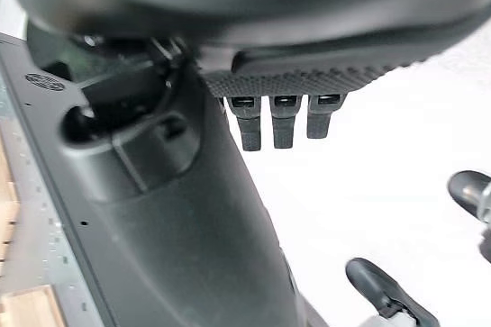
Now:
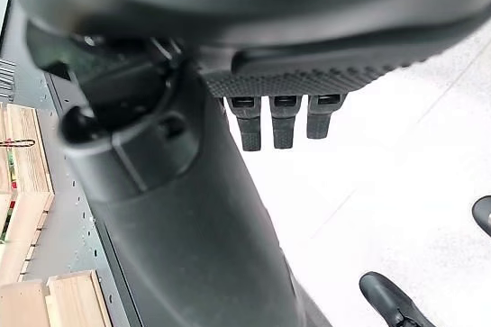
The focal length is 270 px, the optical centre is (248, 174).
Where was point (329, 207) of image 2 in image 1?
[310, 196]
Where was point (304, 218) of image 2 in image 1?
[286, 209]
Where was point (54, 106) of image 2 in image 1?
[15, 110]
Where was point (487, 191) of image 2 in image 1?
[461, 167]
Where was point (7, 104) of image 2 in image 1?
out of view
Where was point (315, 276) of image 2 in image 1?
[301, 267]
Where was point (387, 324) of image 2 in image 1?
[375, 308]
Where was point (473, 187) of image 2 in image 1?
[447, 165]
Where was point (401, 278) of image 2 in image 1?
[385, 261]
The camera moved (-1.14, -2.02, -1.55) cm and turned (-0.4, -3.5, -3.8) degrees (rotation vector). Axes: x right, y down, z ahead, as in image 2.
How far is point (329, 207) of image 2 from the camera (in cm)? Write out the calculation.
In image 1: (310, 196)
Lens distortion: small
Without the rotation = (310, 196) rotated by (0.4, 3.5, 3.8) degrees = (326, 199)
Disparity in y = 199 - 207 = -8 px, too small to triangulate
Depth ≈ 64.6 cm
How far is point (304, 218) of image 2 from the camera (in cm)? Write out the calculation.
In image 1: (286, 209)
Lens distortion: small
Without the rotation = (286, 209) rotated by (0.4, 3.5, 3.8) degrees = (301, 210)
Disparity in y = 210 - 218 = -8 px, too small to triangulate
Depth ≈ 67.9 cm
